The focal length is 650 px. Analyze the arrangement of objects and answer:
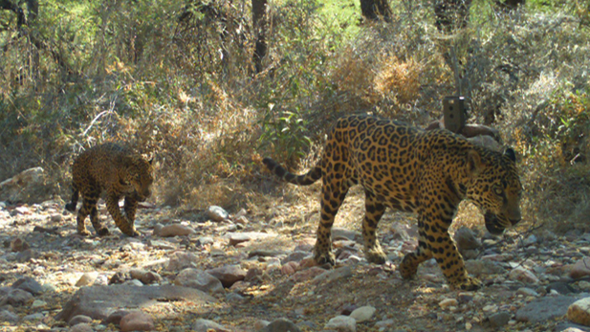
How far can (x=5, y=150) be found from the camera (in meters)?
13.6

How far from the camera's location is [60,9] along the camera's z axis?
55.0ft

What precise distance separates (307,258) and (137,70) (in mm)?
8001

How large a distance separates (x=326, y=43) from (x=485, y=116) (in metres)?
4.05

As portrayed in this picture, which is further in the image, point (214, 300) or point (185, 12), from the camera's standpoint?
point (185, 12)

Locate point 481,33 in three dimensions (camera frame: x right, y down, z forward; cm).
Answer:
(349, -249, 1215)

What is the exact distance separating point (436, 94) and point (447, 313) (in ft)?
22.7

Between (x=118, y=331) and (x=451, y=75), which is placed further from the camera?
(x=451, y=75)

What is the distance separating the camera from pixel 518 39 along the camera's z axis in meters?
11.8

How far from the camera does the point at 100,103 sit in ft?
42.9

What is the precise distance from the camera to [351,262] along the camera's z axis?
7.01 metres

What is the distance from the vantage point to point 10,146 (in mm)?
13688

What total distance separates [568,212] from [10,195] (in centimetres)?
948

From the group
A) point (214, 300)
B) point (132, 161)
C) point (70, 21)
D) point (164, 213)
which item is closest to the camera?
point (214, 300)

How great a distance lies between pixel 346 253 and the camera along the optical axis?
291 inches

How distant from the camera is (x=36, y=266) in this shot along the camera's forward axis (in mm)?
7617

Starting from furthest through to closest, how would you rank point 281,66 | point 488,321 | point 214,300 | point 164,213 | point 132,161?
point 281,66
point 164,213
point 132,161
point 214,300
point 488,321

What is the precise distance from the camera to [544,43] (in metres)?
11.7

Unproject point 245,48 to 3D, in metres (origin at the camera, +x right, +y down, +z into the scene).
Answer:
(-1.08, -2.56, 14.12)

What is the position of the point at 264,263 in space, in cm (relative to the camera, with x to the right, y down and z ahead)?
(-35, 110, 732)

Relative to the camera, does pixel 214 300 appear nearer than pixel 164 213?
Yes

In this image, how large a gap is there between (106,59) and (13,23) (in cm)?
349

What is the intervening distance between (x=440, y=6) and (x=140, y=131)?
6412 mm
